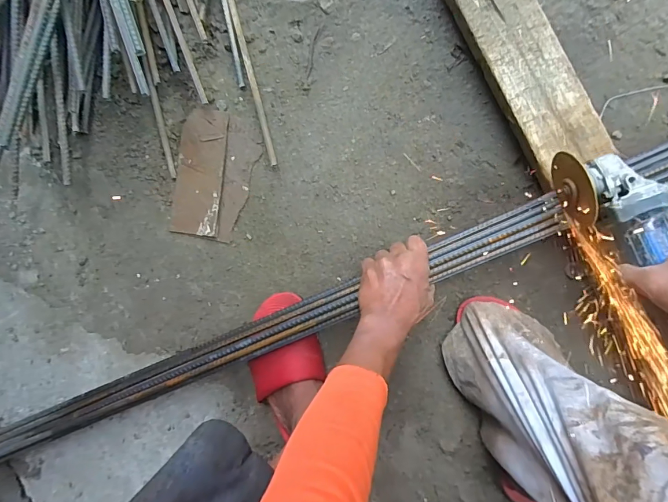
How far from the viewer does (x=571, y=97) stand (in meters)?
0.525

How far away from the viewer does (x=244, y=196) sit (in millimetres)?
630

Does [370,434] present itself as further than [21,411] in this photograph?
No

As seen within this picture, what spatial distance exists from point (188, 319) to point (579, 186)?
1.886 ft

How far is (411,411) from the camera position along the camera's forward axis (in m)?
0.599

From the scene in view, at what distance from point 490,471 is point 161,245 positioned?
1.993 feet

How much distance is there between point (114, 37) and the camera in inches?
21.05

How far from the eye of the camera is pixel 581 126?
52.2 centimetres

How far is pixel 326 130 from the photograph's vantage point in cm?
61.3

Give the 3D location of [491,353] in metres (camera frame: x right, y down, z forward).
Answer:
(0.192, 0.124, 0.480)

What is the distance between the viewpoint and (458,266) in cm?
53.0

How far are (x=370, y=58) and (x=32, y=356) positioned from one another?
2.399 feet

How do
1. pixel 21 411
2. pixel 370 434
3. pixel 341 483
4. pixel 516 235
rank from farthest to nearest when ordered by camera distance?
pixel 21 411 > pixel 516 235 > pixel 370 434 > pixel 341 483

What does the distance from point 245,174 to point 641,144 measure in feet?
1.941

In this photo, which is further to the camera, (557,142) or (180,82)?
(180,82)

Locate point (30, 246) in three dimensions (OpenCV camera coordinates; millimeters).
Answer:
(-496, -8, 645)

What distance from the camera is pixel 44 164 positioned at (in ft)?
2.126

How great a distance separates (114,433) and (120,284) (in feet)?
0.799

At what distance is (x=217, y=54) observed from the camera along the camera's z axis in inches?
24.87

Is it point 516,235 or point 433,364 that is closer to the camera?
point 516,235

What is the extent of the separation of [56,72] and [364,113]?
1.511ft

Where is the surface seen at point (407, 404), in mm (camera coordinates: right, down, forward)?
(111, 234, 601)

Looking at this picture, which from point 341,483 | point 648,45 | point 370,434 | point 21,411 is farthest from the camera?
point 21,411
